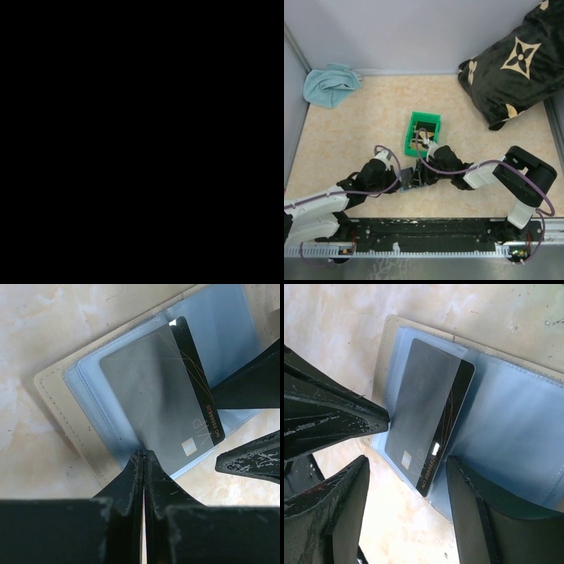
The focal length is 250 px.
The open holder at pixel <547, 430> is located 3 inches from the end effector's fingertips.
